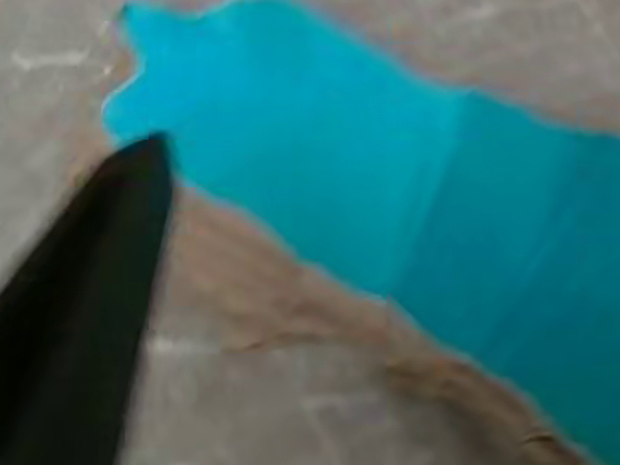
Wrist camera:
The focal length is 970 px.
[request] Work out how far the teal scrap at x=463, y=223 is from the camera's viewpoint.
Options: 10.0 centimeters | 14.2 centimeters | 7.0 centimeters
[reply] 14.2 centimeters
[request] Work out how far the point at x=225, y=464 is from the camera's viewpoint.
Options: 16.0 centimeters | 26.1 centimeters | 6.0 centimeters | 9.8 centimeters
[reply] 16.0 centimeters
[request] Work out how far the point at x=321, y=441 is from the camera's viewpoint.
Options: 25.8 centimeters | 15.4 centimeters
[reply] 15.4 centimeters
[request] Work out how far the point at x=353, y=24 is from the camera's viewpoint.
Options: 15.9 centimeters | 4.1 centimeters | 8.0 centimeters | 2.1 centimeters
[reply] 15.9 centimeters
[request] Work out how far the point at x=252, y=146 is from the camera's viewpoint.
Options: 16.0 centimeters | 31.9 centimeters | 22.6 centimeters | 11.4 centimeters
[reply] 16.0 centimeters
